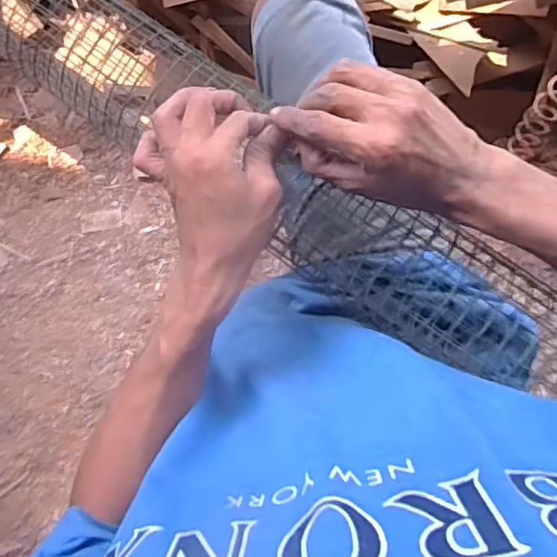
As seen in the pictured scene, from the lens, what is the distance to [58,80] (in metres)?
1.37

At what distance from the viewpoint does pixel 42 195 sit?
141.3cm

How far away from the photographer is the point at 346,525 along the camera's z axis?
0.29 m

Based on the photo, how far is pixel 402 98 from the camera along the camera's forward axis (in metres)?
0.35

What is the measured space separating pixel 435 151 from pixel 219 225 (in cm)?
14.1

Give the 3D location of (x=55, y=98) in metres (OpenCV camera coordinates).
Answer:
(-0.582, -0.469, 1.405)

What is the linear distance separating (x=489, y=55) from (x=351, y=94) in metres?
1.02

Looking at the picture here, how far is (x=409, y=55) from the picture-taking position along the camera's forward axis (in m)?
1.25

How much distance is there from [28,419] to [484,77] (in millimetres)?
1320

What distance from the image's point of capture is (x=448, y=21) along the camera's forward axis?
1.17 m

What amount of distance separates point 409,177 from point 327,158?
0.06 meters

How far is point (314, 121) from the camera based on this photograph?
36.8 cm

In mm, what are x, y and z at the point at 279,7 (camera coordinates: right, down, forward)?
(1, -249, 510)

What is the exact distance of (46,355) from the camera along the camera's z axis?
1.43 m

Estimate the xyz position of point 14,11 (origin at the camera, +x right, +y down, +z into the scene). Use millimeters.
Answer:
(-622, -630, 1228)

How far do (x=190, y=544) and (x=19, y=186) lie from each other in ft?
4.35

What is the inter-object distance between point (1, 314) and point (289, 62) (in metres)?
1.20

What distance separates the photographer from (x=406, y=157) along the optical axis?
1.178 ft
